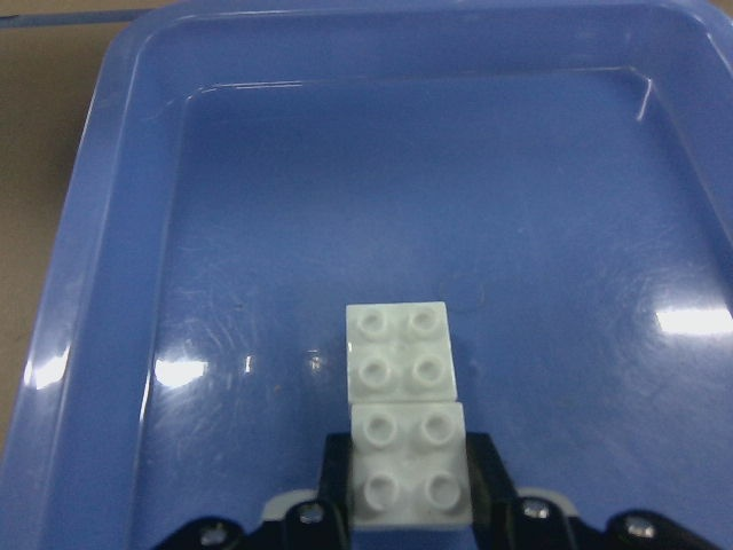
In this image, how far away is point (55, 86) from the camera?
248 millimetres

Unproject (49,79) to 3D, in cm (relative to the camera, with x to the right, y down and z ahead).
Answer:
(-15.4, -9.1, 25.1)

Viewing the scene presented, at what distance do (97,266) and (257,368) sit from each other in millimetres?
60

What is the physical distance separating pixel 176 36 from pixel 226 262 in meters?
0.105

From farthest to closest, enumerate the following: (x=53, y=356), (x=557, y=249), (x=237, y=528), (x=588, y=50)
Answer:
(x=588, y=50) → (x=557, y=249) → (x=53, y=356) → (x=237, y=528)

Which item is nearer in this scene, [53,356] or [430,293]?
[53,356]

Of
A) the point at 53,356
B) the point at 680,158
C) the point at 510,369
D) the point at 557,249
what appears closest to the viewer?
the point at 53,356

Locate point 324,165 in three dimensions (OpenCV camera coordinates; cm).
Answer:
(-2.0, -4.4, 22.3)

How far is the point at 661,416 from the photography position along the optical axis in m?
0.170

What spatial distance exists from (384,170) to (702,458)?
0.152 metres

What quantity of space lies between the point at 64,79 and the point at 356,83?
0.456ft

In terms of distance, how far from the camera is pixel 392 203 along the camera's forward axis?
0.213m

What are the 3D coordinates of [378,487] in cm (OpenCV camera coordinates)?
(0.1, 5.6, 13.8)

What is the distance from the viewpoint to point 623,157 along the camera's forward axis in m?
0.225

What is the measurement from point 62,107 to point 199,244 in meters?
0.107

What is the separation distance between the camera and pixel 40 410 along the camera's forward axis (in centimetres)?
14.1

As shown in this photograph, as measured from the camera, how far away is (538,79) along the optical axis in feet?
0.820

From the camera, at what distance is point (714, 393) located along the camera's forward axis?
0.174 metres

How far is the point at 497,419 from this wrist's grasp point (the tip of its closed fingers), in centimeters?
3.3

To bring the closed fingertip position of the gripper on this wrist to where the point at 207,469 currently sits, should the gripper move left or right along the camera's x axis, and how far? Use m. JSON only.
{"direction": "left", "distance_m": 0.061}

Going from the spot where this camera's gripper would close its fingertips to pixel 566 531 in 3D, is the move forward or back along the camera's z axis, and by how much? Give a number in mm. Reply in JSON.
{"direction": "back", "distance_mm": 54}

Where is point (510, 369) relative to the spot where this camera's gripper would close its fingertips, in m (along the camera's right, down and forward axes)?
(0.035, -0.027, 0.018)

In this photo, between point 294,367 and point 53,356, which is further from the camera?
point 294,367

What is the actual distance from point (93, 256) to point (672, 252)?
205 millimetres

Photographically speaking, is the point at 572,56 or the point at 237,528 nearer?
the point at 237,528

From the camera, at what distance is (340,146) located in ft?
0.749

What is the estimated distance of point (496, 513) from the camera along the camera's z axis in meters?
0.120
